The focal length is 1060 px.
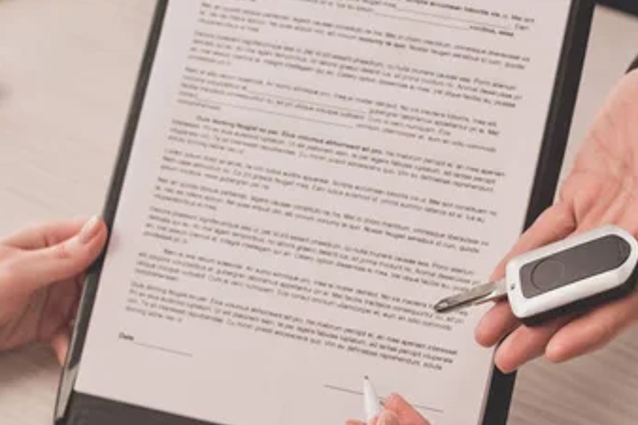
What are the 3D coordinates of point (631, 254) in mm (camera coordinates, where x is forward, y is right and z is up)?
(693, 205, -27)

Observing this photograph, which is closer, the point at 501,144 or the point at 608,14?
the point at 501,144

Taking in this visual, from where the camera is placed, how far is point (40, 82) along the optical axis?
1.04 meters

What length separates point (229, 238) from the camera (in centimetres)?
80

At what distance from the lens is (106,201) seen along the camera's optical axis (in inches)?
32.5

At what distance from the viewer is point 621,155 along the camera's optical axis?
869 mm

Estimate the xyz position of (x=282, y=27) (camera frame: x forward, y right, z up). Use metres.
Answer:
(0.84, -0.03, 0.15)

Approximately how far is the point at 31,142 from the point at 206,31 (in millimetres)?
240

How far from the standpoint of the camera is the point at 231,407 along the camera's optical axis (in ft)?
2.52

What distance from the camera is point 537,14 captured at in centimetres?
81

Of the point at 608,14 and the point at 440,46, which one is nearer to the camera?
the point at 440,46

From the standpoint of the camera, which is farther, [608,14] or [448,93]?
[608,14]

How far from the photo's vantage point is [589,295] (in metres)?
0.70

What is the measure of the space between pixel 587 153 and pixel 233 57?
0.31 m

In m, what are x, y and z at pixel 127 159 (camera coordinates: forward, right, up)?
(0.83, -0.15, 0.04)

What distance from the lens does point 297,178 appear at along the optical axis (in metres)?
0.81

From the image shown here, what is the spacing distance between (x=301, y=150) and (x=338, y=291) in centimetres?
12

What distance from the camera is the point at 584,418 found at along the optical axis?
799 mm

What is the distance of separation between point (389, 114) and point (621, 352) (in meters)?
0.27

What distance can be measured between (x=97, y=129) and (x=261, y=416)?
37 cm

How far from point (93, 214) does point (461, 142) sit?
34cm
